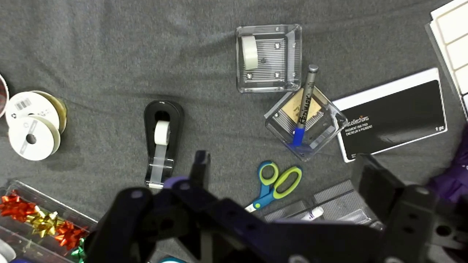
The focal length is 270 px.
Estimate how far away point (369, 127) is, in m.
0.503
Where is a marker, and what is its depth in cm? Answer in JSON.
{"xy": [299, 130], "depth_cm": 48.3}
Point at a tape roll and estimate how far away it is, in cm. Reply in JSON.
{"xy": [161, 130], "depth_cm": 46.4}
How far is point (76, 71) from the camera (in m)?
0.499
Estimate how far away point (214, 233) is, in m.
0.092
